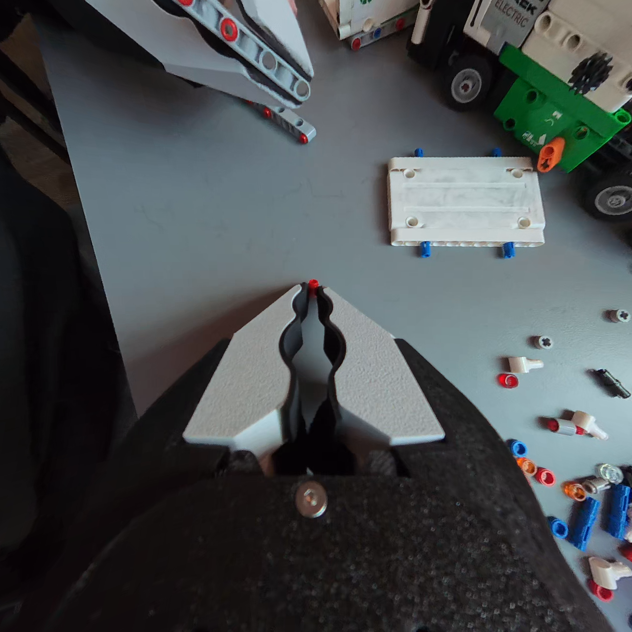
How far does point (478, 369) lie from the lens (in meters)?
0.14

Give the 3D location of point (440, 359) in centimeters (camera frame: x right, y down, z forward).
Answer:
(6.9, 2.4, 14.6)

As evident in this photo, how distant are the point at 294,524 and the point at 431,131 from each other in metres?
0.22

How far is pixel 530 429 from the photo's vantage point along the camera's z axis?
13.8cm

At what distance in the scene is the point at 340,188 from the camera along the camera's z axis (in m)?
0.17

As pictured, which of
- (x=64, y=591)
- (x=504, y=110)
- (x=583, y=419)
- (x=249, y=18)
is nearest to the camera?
(x=64, y=591)

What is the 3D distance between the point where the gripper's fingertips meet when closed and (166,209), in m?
0.11

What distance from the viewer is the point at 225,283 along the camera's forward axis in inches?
6.17

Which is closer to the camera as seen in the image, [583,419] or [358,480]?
[358,480]

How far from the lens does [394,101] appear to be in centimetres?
18.2

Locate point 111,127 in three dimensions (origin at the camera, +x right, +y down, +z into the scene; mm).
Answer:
(-139, -128, 180)

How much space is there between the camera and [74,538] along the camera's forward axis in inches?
1.88

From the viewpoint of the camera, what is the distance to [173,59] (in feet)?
0.39

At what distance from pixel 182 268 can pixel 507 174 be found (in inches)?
8.01

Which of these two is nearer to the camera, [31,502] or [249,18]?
[249,18]

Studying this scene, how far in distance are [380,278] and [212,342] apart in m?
0.10

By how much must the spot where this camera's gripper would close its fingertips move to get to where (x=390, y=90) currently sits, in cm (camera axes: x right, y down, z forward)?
(5.2, -14.1, 3.1)

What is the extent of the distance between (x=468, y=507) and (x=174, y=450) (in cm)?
6.3

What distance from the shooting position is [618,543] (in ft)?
0.41

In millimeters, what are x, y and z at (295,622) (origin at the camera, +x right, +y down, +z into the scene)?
(-3, 43, 37)

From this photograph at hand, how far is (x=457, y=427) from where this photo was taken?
66 mm

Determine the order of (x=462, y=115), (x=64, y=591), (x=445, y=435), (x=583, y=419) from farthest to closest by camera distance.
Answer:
1. (x=462, y=115)
2. (x=583, y=419)
3. (x=445, y=435)
4. (x=64, y=591)

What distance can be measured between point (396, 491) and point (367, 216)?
149 mm

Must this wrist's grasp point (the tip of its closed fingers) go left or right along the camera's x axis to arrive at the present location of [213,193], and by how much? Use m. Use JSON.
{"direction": "left", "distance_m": 0.065}

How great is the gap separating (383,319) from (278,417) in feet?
0.32

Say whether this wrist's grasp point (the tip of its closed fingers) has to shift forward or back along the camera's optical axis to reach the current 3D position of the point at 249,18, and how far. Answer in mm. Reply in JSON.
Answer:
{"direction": "back", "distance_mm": 51}
